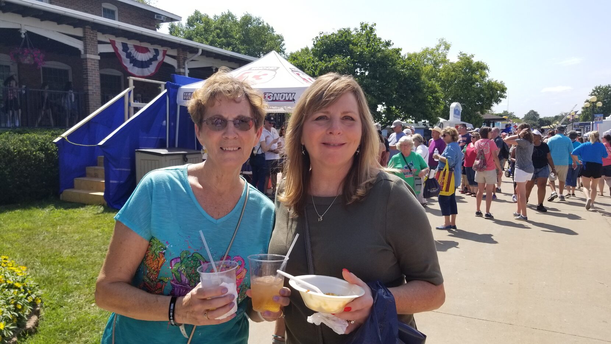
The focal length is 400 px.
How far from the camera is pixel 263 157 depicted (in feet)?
28.5

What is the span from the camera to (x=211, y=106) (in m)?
1.89

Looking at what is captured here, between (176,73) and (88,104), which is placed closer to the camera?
(88,104)

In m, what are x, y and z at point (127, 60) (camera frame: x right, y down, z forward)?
(-5.71, -3.59, 12.73)

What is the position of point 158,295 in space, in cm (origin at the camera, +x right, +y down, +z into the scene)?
(-60, 50, 161)

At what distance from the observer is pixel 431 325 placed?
394cm

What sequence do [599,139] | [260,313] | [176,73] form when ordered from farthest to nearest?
1. [176,73]
2. [599,139]
3. [260,313]

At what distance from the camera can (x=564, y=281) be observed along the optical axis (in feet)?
16.7

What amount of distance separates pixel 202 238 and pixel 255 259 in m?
0.24

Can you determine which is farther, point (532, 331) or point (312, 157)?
point (532, 331)

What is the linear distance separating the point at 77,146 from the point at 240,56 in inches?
331

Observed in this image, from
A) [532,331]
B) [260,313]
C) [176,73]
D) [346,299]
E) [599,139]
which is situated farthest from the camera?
[176,73]

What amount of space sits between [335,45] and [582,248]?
22491 millimetres

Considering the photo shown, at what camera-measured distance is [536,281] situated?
5078 mm

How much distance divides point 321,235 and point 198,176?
665 millimetres

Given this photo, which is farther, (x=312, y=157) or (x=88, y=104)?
(x=88, y=104)

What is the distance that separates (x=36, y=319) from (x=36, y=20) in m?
10.7

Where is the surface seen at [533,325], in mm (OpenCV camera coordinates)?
(2275, 1526, 3951)

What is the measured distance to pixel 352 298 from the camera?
4.40ft

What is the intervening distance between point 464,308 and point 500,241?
3061 millimetres

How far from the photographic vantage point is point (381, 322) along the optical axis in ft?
4.58

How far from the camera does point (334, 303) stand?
4.44ft

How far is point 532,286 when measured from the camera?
4.91m
